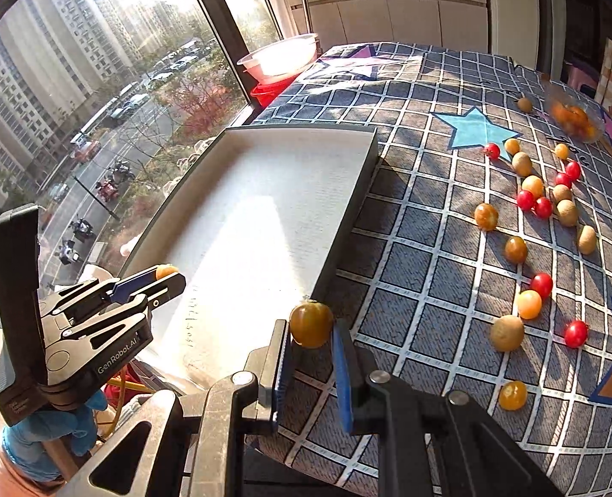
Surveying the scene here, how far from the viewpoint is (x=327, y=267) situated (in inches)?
7.25

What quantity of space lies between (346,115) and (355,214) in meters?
0.19

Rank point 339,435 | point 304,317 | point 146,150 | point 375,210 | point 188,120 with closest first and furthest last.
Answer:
1. point 304,317
2. point 339,435
3. point 375,210
4. point 146,150
5. point 188,120

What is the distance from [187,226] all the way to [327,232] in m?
0.17

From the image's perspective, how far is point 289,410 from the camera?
0.524ft

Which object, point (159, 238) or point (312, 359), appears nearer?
point (312, 359)

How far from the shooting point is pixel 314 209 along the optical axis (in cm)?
24.7

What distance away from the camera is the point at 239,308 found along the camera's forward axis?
209 mm

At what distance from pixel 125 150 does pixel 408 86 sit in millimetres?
1123

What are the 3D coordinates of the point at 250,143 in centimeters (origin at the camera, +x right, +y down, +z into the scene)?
(-7.4, -14.2, 32.9)

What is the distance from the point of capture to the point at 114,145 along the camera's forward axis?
86.6 cm

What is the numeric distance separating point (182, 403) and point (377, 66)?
574 mm

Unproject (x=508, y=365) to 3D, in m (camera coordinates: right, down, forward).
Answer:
(0.145, 0.081, 0.132)

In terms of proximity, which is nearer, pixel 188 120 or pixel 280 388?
pixel 280 388

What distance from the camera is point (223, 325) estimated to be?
20.4cm

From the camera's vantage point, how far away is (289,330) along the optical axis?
0.363 ft

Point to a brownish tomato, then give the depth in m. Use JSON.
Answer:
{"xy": [310, 324], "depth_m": 0.107}

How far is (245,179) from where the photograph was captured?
11.79 inches
